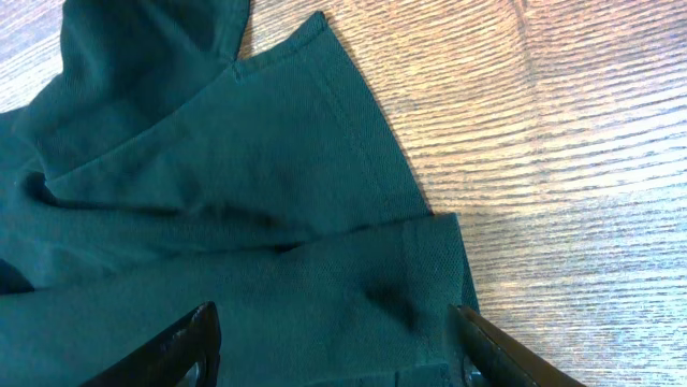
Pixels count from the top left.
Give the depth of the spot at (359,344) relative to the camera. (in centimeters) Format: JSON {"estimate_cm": 14.8}
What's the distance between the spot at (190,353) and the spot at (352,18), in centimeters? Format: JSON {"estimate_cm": 13.4}
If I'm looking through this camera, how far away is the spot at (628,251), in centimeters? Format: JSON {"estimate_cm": 12.0}
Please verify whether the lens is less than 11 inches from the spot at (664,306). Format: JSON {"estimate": true}
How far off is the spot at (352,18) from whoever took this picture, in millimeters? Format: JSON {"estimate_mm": 146}
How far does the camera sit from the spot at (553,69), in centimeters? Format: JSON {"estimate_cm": 12.3}
